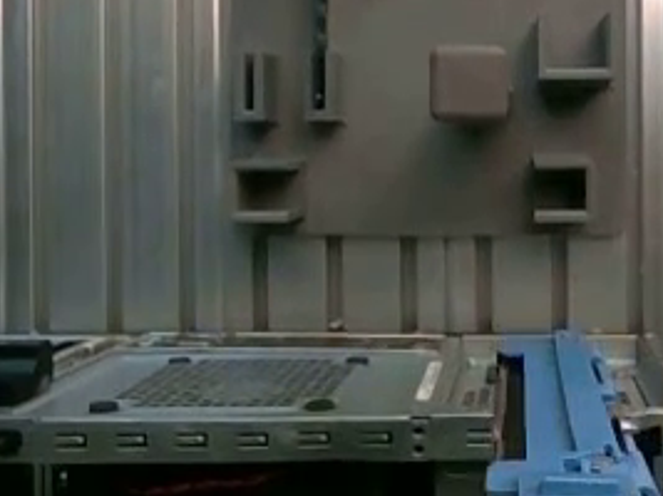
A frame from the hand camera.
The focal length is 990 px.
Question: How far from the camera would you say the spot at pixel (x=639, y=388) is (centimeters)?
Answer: Maybe 39.4 centimeters.

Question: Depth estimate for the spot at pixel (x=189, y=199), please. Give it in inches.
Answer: 21.4 inches or so.

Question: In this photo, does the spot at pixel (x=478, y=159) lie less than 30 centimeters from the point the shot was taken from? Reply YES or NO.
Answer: NO.

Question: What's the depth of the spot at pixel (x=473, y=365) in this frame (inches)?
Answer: The spot at pixel (x=473, y=365) sits about 17.6 inches away.

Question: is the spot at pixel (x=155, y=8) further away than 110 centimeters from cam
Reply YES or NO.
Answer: NO.

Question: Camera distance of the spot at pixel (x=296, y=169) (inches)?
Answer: Approximately 19.8 inches.

